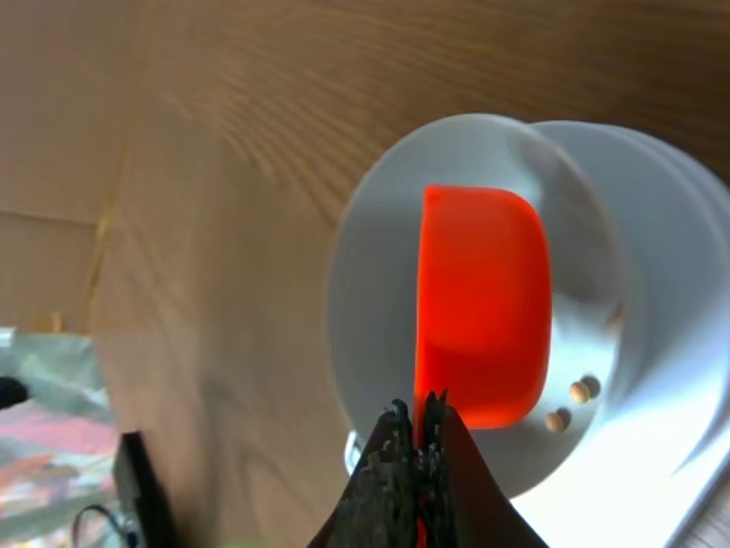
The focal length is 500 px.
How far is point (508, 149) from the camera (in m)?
0.146
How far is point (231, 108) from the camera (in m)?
0.487
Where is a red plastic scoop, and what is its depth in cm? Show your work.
Position in the image: (485, 274)
Opposite edges: (479, 428), (487, 189)
Size in the image = sqrt((487 - 479)^2 + (428 - 189)^2) = 239 px
Real size: about 5.7 cm
Distance from the camera = focal length * real size / size in the image = 500 * 5.7 / 239 = 11.9 cm
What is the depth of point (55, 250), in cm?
80.8
